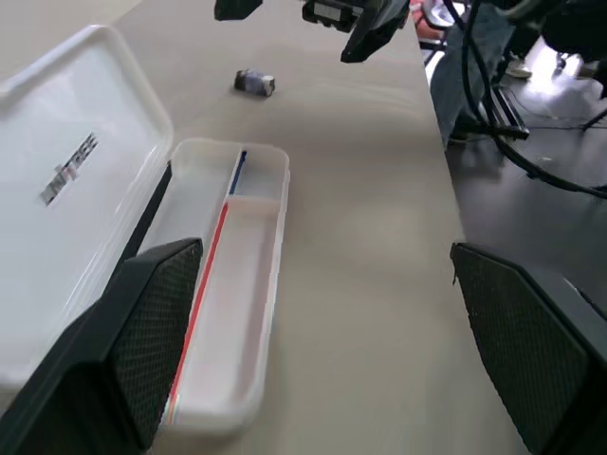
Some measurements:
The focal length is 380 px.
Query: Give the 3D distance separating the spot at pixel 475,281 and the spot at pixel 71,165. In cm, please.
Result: Approximately 20.3 centimetres.
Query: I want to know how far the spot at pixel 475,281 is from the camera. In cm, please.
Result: Its depth is about 9.0 centimetres.
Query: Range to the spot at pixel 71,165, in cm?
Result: Roughly 19.8 centimetres from the viewpoint.
